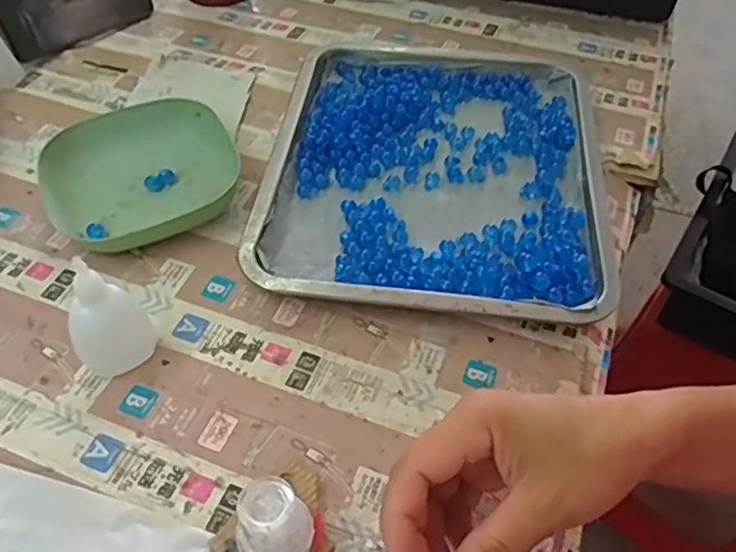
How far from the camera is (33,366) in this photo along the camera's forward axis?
0.408m

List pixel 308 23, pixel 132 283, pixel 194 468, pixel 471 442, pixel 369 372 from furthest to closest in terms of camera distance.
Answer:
pixel 308 23 → pixel 132 283 → pixel 369 372 → pixel 194 468 → pixel 471 442

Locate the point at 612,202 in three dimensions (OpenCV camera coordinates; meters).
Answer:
(0.198, -0.059, 0.513)

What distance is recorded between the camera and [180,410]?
0.390 metres

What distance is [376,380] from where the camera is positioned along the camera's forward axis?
0.403 meters

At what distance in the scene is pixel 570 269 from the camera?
1.454 feet

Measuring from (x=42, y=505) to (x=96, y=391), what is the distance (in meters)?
0.073

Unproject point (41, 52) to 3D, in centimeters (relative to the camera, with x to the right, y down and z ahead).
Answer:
(-31.6, -21.7, 61.2)

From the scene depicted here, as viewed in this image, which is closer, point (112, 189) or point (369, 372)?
point (369, 372)

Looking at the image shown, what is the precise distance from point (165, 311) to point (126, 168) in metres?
0.148

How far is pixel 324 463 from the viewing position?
1.210 feet

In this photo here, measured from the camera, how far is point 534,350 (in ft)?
1.374

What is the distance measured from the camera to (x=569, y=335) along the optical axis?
426mm

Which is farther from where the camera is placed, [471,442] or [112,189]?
[112,189]

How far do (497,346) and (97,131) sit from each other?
1.193 ft

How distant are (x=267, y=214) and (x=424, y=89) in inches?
8.40

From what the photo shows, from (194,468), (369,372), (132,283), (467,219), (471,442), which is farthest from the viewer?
(467,219)

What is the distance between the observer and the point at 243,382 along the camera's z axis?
0.402 meters

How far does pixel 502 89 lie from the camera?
0.590 meters

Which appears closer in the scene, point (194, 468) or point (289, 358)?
point (194, 468)

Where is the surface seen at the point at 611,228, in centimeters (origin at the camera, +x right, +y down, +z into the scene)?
(19.0, -3.7, 49.3)

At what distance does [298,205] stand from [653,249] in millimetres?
1188

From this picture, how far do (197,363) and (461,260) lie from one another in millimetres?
195
